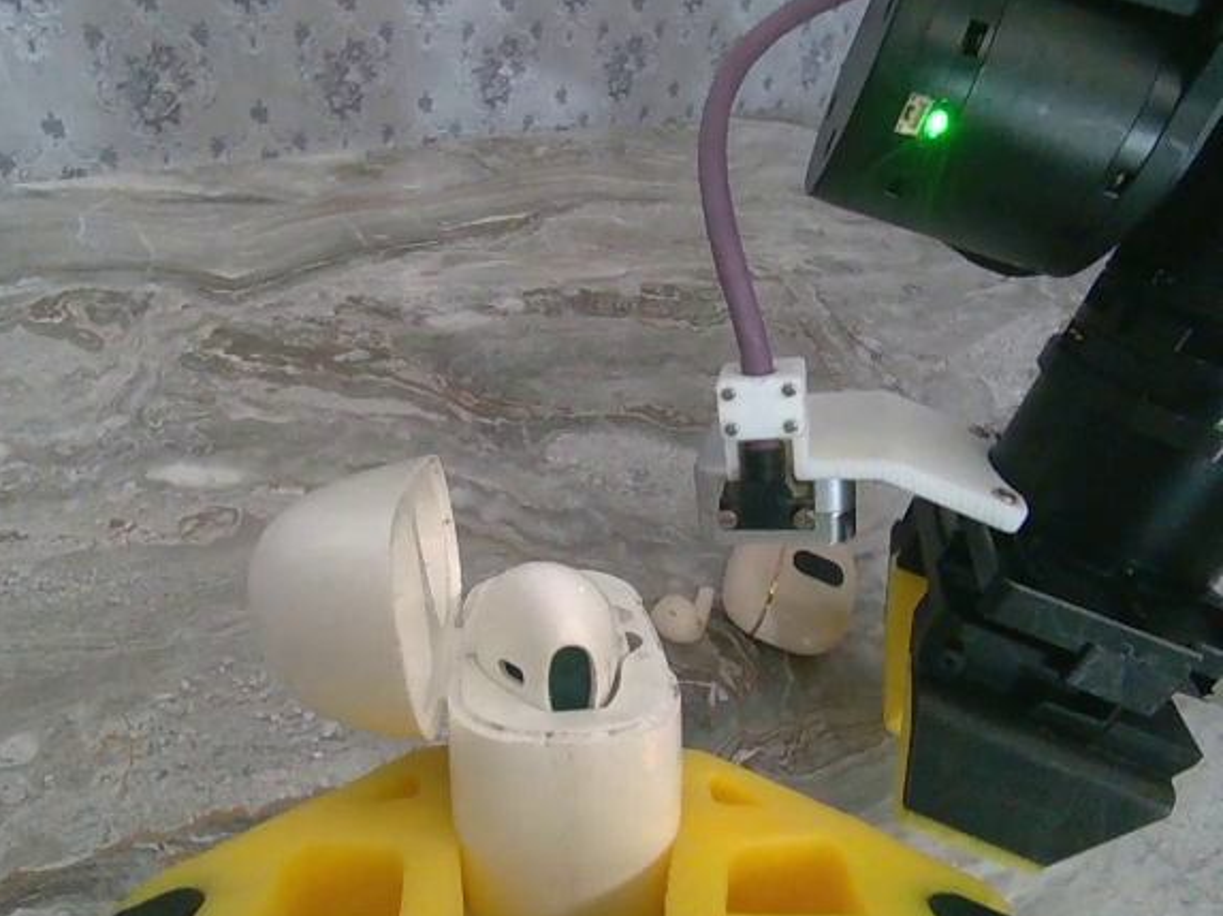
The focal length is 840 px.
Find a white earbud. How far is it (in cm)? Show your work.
Location: (543, 630)
Endpoints: (469, 612), (620, 658)
Apparent span = sqrt((620 - 469)^2 + (658 - 612)^2) = 158 px
Physical span: about 1.4 cm
Depth = focal length * physical span / apparent span = 840 * 1.4 / 158 = 7.4 cm
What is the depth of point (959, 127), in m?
0.156
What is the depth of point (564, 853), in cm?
6.5
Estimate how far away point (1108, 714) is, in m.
0.188
